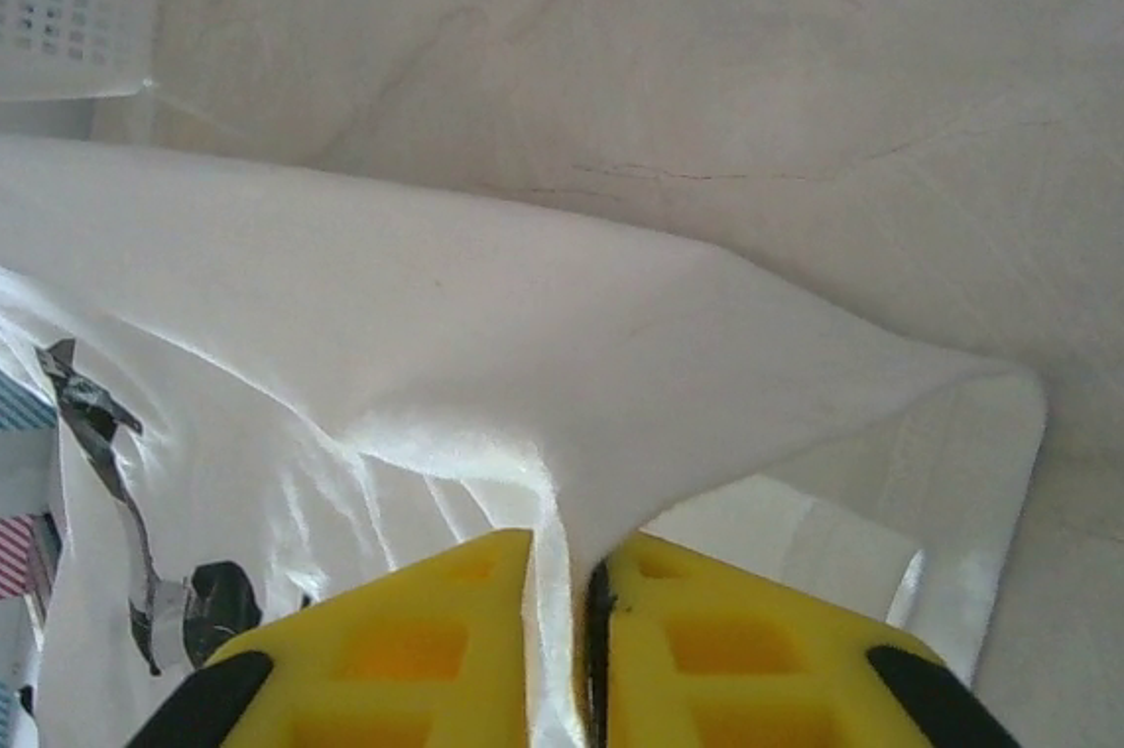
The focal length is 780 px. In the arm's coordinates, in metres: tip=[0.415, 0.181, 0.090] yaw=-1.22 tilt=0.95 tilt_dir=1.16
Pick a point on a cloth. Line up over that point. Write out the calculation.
Cloth: pixel (524, 325)
Spot straight below the gripper: (850, 501)
Offset right in the picture ≈ -0.070 m
Offset up in the picture ≈ 0.037 m
Picture right, in the arm's axes = (cos(yaw), sin(yaw)) = (cos(-1.22), sin(-1.22)) = (0.344, -0.939)
Picture up, in the arm's axes = (-sin(yaw), cos(yaw)) = (0.939, 0.344)
Move = offset right × picture right + offset up × picture up = -0.070 × (0.344, -0.939) + 0.037 × (0.939, 0.344) = (0.011, 0.078) m
Target = tip + move = (0.415, 0.181) + (0.011, 0.078) = (0.426, 0.259) m
Length of the move = √(0.011² + 0.078²) = 0.079 m
Already lined up (within 0.02 m)? 0.079 ≥ 0.02, so no
